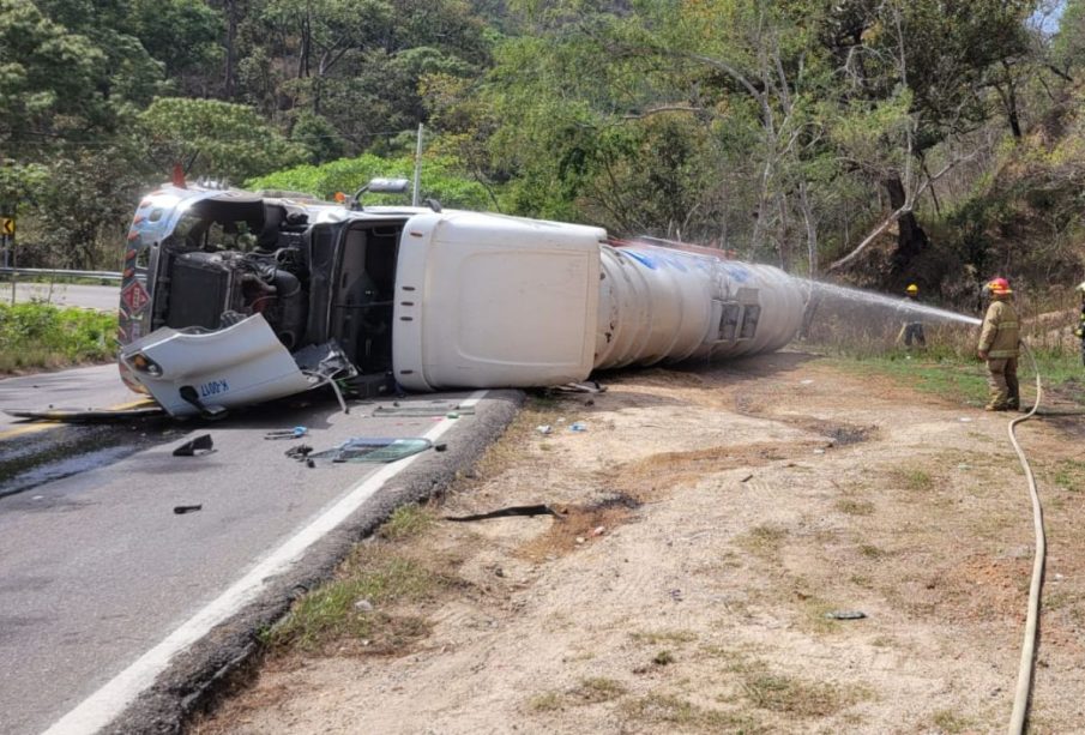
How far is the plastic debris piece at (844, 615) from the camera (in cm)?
457.2
